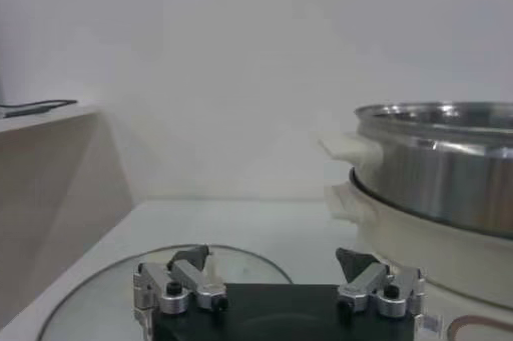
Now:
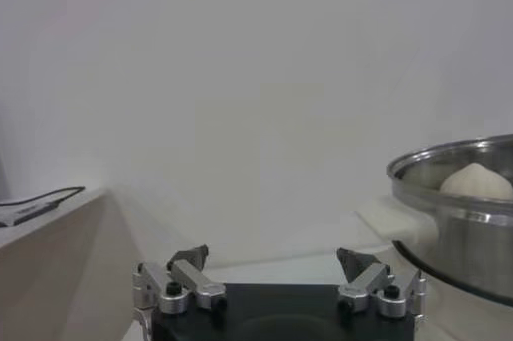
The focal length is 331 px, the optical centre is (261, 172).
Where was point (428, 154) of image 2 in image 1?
[398, 109]
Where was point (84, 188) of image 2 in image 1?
[77, 102]
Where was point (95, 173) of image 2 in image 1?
[89, 90]
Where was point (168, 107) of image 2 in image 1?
[167, 34]
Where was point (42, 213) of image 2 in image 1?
[33, 113]
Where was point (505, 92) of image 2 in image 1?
[496, 68]
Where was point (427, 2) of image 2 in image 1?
out of view
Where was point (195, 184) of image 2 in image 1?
[185, 115]
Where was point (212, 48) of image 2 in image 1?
out of view
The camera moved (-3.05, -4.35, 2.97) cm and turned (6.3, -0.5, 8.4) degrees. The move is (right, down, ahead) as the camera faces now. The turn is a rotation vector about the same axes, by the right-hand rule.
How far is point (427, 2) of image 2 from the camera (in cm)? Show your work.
Match in image 1: out of view, so can't triangulate
Estimated depth ≈ 58.7 cm
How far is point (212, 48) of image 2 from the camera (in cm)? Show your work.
Match in image 1: out of view, so can't triangulate
Estimated depth ≈ 61.6 cm
